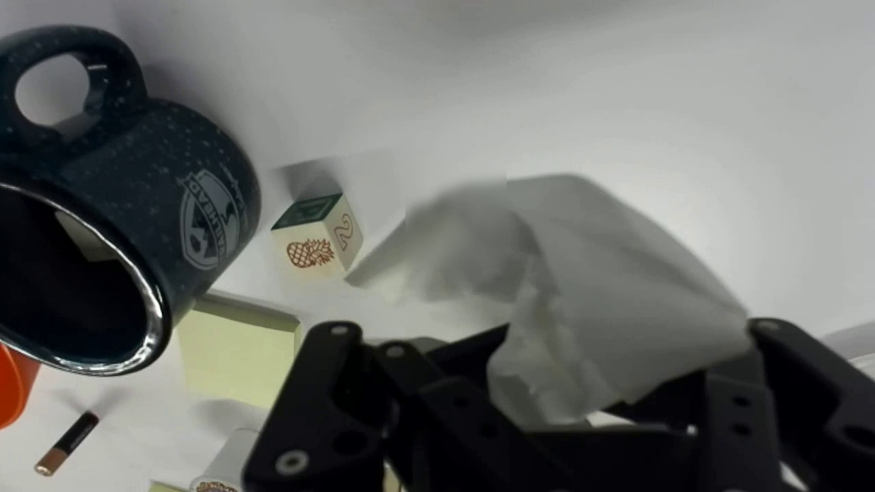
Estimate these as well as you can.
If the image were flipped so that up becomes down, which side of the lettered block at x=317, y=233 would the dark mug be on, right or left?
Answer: Left
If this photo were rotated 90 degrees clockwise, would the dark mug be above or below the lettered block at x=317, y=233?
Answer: Above
